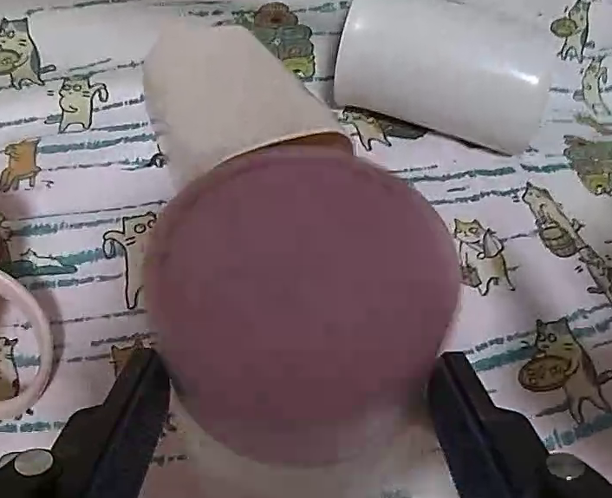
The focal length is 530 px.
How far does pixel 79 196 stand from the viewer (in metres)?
0.26

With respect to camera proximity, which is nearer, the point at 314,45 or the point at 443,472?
the point at 443,472

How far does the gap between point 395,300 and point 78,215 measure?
0.20 metres

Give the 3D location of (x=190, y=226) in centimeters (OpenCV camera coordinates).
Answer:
(-2.4, -0.5, 11.0)

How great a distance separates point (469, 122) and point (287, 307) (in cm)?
21.0

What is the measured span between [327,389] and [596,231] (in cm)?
23.5

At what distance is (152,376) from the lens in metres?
0.10

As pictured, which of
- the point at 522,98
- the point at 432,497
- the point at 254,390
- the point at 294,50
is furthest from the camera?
the point at 294,50

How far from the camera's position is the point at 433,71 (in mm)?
257

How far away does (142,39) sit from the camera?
28.1 cm

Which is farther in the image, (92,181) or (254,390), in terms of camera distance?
(92,181)

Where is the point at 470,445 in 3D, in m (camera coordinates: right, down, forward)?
(0.028, 0.034, 0.085)

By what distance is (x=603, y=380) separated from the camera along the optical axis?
0.20m

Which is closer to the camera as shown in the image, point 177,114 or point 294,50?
point 177,114

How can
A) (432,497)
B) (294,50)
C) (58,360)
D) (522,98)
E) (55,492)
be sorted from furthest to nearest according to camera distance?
(294,50) → (522,98) → (58,360) → (432,497) → (55,492)

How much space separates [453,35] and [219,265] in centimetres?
20.4

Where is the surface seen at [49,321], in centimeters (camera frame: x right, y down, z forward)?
(-11.1, 3.2, 21.1)

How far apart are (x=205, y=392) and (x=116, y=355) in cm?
12.2

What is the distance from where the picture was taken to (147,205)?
0.26 m

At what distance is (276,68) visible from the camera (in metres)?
0.23

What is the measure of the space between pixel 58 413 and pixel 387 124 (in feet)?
0.76

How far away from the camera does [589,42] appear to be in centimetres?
35.8

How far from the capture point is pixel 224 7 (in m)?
0.28
